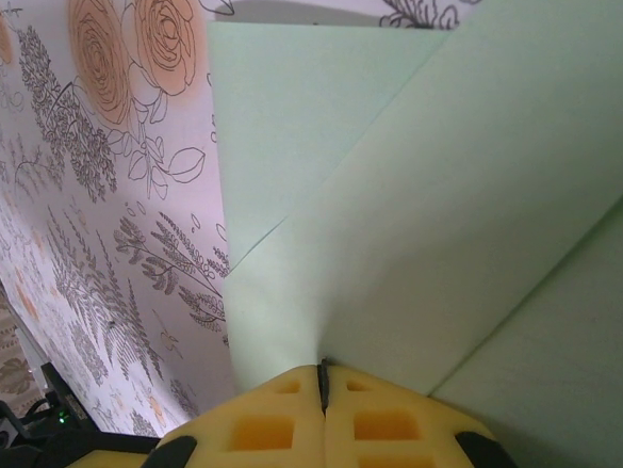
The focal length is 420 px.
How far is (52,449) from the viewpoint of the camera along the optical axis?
0.414 feet

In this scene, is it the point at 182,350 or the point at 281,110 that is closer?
the point at 281,110

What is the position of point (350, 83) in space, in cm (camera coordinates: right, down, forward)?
(0.6, -2.3, 6.2)

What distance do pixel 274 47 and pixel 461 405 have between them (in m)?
0.07

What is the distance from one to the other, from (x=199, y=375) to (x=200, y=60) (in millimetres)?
111

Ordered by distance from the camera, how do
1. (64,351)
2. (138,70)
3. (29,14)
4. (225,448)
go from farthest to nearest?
(64,351) → (29,14) → (138,70) → (225,448)

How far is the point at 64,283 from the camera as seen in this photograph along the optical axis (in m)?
0.27

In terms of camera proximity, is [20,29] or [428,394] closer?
[428,394]

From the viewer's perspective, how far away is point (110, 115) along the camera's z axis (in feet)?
0.43

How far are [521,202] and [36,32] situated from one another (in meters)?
0.18

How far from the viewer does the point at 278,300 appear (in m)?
0.10

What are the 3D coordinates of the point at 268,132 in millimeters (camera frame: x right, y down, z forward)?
(-8, -19, 79)

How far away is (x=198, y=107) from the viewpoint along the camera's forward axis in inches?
3.73

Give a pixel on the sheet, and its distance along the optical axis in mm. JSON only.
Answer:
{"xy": [328, 184], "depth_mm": 72}

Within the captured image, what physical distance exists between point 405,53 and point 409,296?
0.123 ft

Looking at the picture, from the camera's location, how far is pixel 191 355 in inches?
5.97

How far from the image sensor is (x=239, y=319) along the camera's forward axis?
11.3 cm

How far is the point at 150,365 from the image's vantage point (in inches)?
7.61
